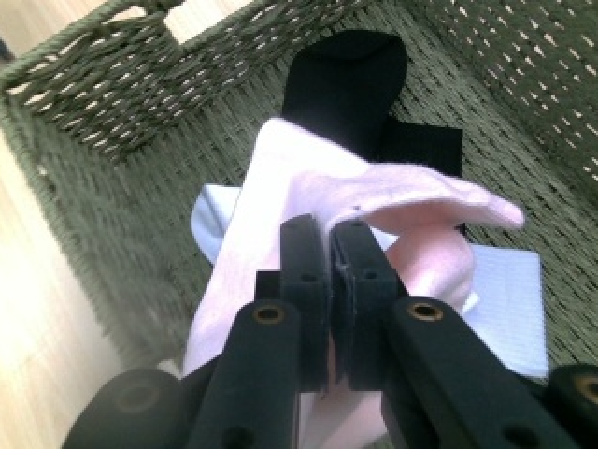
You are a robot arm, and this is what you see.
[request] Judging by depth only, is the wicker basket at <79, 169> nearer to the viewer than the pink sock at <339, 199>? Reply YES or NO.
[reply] NO
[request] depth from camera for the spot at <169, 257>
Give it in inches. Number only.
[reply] 10.6
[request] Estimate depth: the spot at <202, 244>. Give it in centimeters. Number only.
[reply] 25.1
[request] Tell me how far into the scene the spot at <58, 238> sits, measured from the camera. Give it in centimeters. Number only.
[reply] 15.8
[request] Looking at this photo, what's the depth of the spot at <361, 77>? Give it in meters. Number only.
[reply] 0.265
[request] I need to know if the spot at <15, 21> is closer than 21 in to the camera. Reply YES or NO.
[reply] YES
